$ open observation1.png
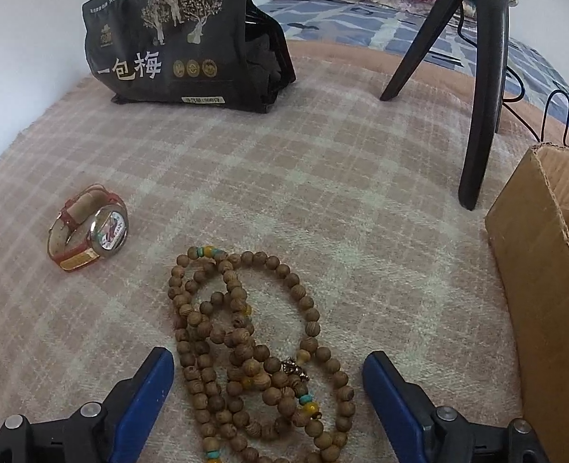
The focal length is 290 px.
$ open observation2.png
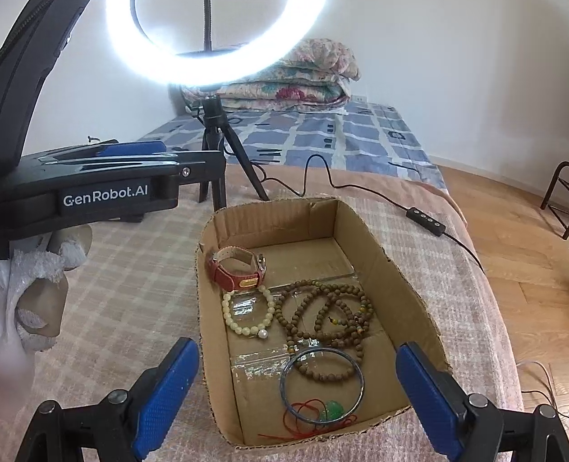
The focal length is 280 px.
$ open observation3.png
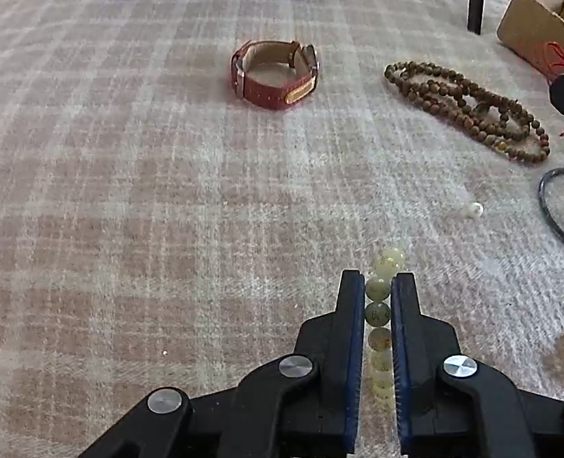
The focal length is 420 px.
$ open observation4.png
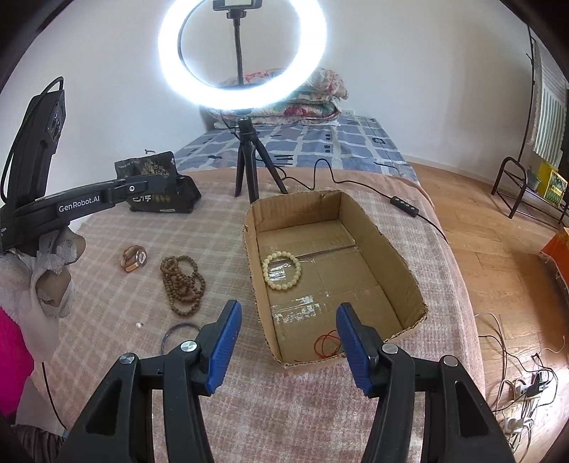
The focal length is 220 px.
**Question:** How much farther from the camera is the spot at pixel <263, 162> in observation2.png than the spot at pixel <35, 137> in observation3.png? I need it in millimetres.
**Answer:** 400 mm

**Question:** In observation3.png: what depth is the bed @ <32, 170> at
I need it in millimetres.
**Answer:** about 212 mm

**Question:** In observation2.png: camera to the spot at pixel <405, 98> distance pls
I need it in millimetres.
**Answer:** about 1345 mm

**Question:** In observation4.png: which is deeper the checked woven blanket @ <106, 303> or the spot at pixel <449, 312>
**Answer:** the checked woven blanket @ <106, 303>

